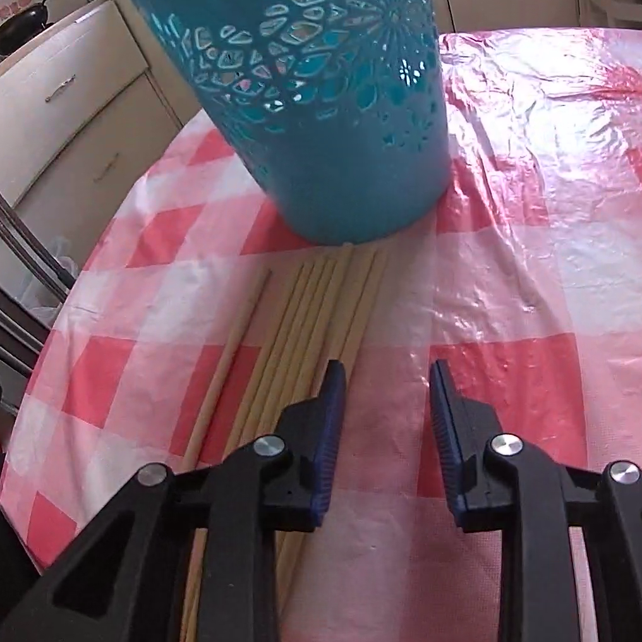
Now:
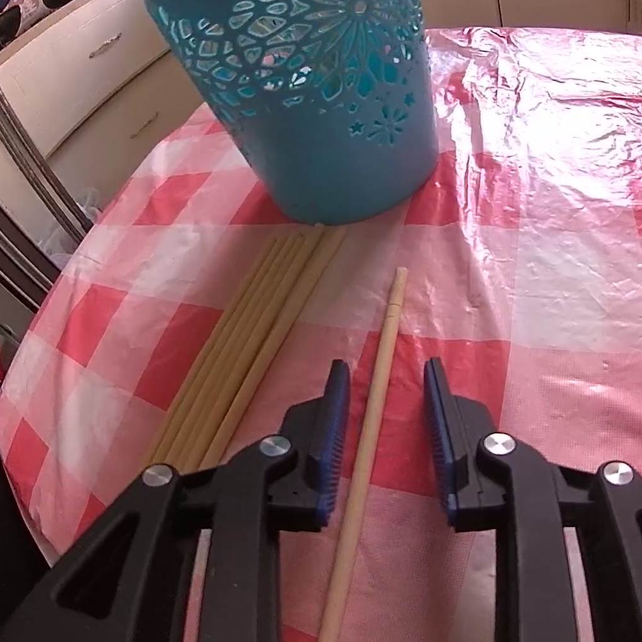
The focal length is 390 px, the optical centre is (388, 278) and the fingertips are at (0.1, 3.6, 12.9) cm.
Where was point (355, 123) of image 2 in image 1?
[387, 134]
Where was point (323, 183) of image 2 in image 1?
[352, 200]
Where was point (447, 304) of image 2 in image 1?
[502, 307]
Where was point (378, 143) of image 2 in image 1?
[407, 153]
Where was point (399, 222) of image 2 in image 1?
[430, 232]
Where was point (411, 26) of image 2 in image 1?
[433, 33]
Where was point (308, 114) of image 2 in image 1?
[340, 127]
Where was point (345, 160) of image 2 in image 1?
[375, 174]
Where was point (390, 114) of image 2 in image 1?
[418, 123]
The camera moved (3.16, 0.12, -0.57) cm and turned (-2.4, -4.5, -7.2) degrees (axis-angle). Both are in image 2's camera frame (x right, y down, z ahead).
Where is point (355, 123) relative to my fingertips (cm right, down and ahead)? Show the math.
In image 1: (387, 134)
Lens distortion: small
Without the rotation = (387, 134) rotated by (2.4, 4.5, 7.2) degrees = (437, 117)
Parallax in x = 437 - 355 = 82 px
Pixels from centre = 437 - 388 = 49 px
Depth = (focal length * move right - pixels from centre * move ahead) / parallax = (390 * 3.16 - 49 * (-0.57)) / 82 = (1232.4 - (-27.93)) / 82 = 1260.33 / 82 = 15.4 cm
Right of the camera ~ -1.4 cm
Down from the camera ~ -6.5 cm
Offset = (right, down, depth) - fingertips = (-1.4, -6.5, 15.4) - (0.1, 3.6, 12.9) = (-1.5, -10.1, 2.5) cm
Would closing now pinch that exact spot? no
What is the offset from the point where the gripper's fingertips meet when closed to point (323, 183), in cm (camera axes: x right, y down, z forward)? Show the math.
In image 1: (352, 200)
Lens distortion: small
Without the rotation = (352, 200) rotated by (2.4, 4.5, 7.2) degrees = (394, 181)
Parallax in x = 394 - 323 = 71 px
Pixels from centre = 394 - 388 = 6 px
Depth = (focal length * move right - pixels from centre * move ahead) / parallax = (390 * 3.16 - 6 * (-0.57)) / 71 = (1232.4 - (-3.42)) / 71 = 1235.82 / 71 = 17.4 cm
Right of the camera = (x - centre x) * depth / focal length = (323 - 388) * 17.4 / 390 = -2.9 cm
Down from the camera = (y - centre y) * depth / focal length = (183 - 278) * 17.4 / 390 = -4.2 cm
Offset = (right, down, depth) - fingertips = (-2.9, -4.2, 17.4) - (0.1, 3.6, 12.9) = (-3.0, -7.8, 4.5) cm
Would closing now pinch that exact spot? no
